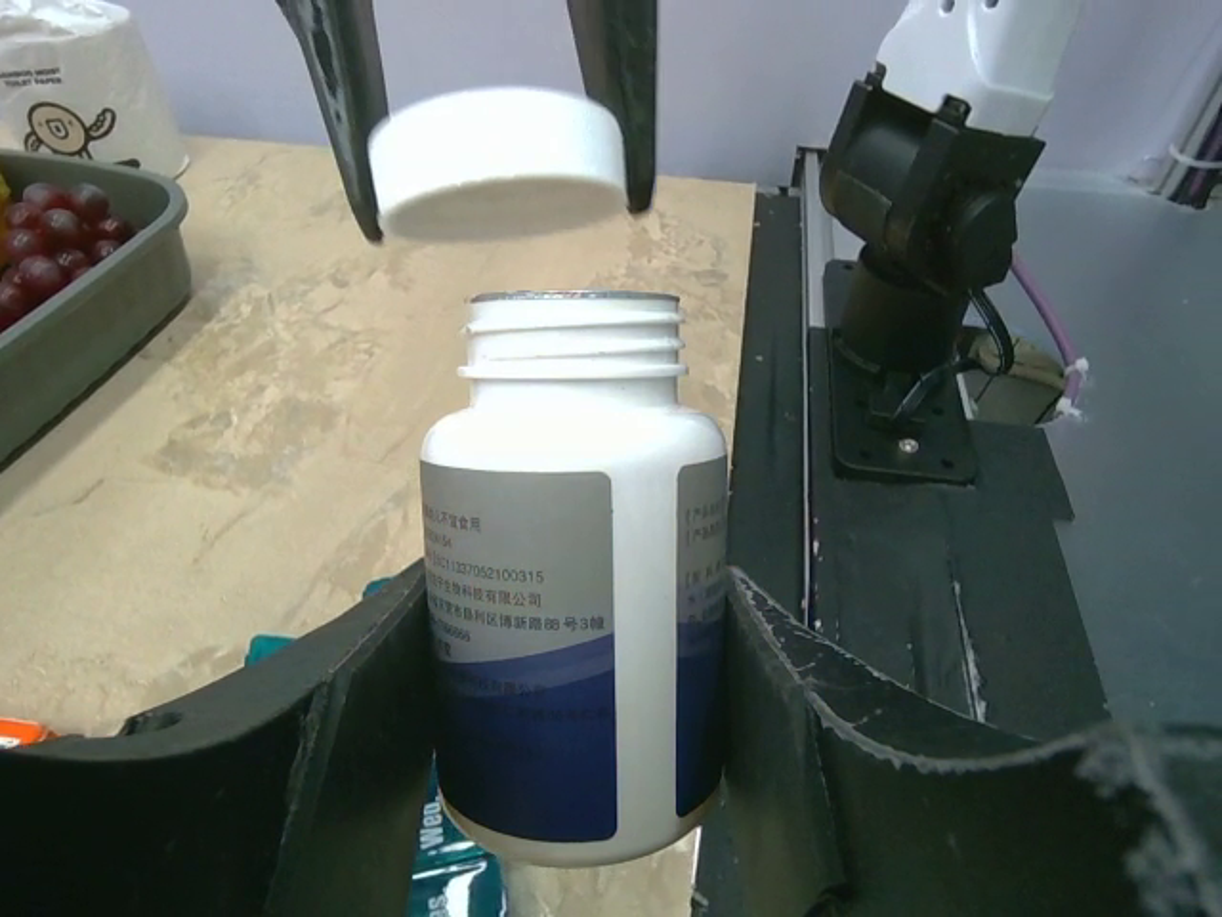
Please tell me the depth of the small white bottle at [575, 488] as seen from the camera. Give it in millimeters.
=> Roughly 101 mm
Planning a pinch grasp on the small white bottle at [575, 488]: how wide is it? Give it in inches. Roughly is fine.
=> Roughly 2 in
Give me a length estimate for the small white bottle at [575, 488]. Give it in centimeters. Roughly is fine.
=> Roughly 8 cm
